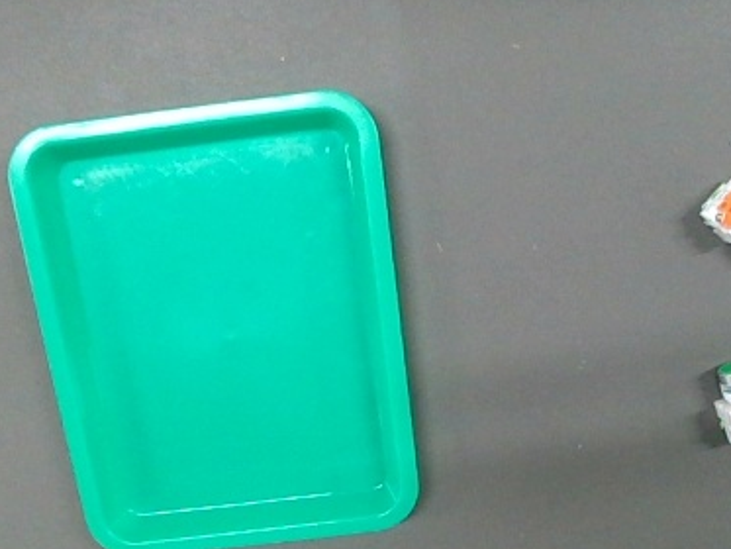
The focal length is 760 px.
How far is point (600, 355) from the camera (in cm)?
59.6
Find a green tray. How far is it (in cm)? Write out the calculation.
Position in the image: (204, 244)
Opposite edges: (188, 107), (242, 543)
Size in pixels = √((242 - 188)² + (543 - 107)²) = 439 px
Actual size ≈ 32.9 cm
Distance = focal length × actual size / size in pixels = 760 × 32.9 / 439 = 57.0 cm
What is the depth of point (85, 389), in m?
0.578
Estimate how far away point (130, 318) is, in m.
0.584
